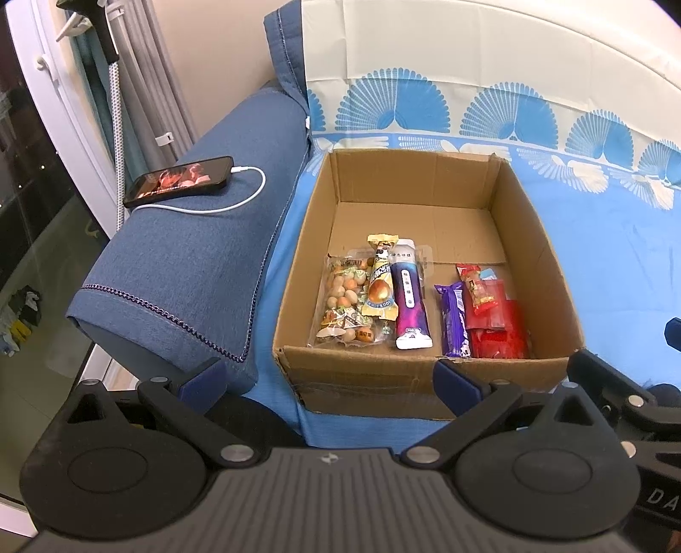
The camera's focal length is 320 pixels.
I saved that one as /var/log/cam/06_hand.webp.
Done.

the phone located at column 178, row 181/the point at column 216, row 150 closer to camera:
the phone located at column 178, row 181
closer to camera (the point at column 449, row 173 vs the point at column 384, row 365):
the point at column 384, row 365
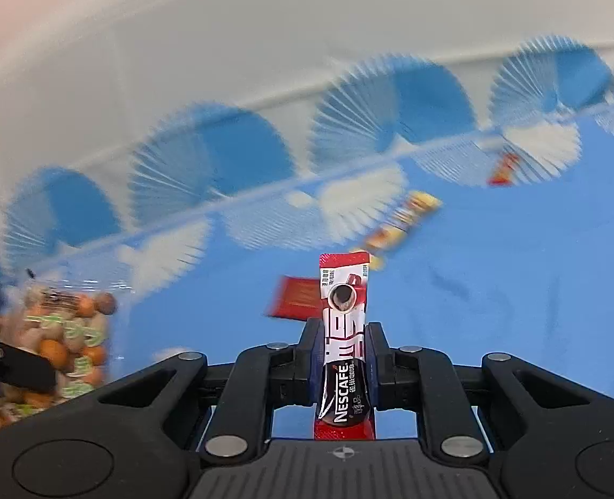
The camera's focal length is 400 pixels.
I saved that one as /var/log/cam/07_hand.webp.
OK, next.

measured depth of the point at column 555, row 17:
19.6 inches
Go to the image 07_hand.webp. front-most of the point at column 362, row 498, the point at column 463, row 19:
the point at column 362, row 498
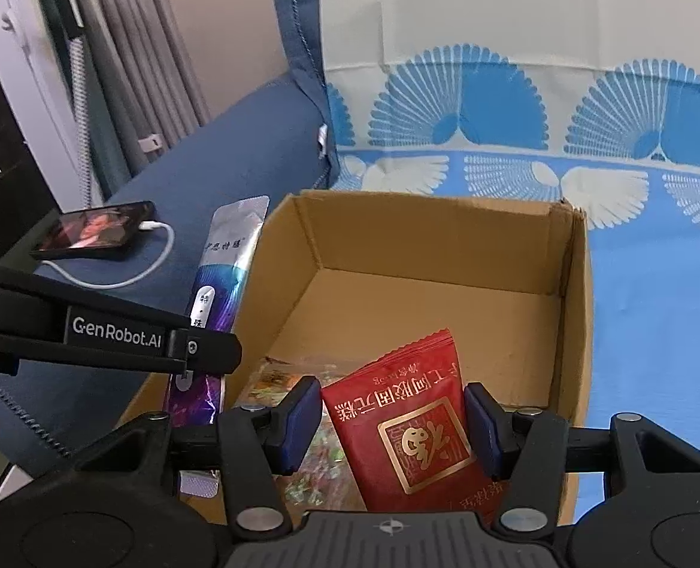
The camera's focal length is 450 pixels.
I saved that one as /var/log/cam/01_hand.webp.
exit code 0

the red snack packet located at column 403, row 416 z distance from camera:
5.4 inches
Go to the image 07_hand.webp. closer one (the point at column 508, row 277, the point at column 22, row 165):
the point at column 508, row 277
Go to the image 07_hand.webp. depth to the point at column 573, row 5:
19.1 inches
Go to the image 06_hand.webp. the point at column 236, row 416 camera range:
13.5 inches
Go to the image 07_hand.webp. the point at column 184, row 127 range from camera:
22.4 inches
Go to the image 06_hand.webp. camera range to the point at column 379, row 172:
18.8 inches
